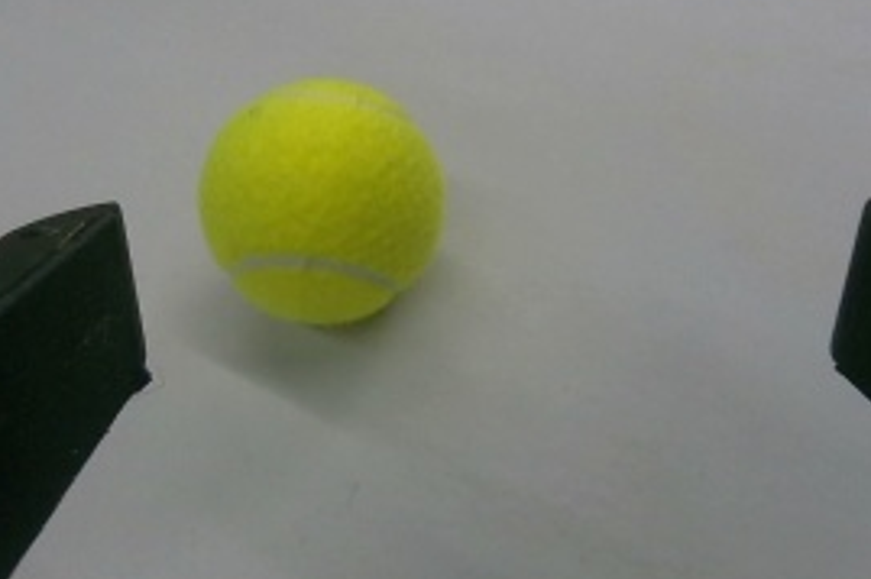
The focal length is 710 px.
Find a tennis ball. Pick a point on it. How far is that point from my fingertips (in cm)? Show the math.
Where the fingertips would meet: at (491, 279), depth ≈ 11.2 cm
Tennis ball: at (318, 182), depth ≈ 16.6 cm
Forward = object depth − fingertip depth = 16.6 − 11.2 = 5.4 cm
Right of the fingertips ≈ -3.6 cm
Down from the fingertips ≈ -2.0 cm
Total distance = √(forward² + right² + down²) = √(5.4² + (-3.6)² + (-2.0)²) = 6.8 cm
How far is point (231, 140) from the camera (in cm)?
17.5
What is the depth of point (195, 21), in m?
0.337
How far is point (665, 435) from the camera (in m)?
0.179
